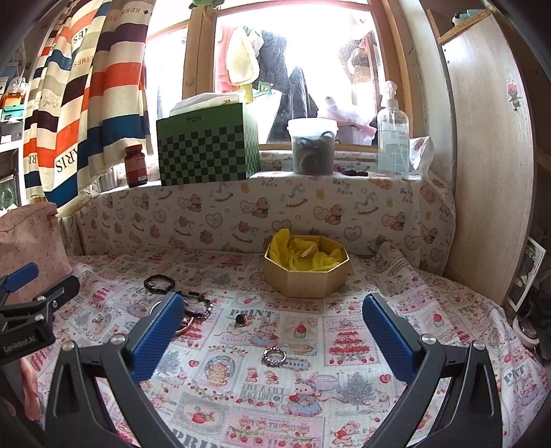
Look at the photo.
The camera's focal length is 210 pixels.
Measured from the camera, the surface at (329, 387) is 135 millimeters away.
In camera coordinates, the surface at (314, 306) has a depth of 247 millimeters.
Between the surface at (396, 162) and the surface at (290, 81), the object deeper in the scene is the surface at (290, 81).
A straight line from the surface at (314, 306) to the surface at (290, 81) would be 856 millimeters long.
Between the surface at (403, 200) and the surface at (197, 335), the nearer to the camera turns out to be the surface at (197, 335).
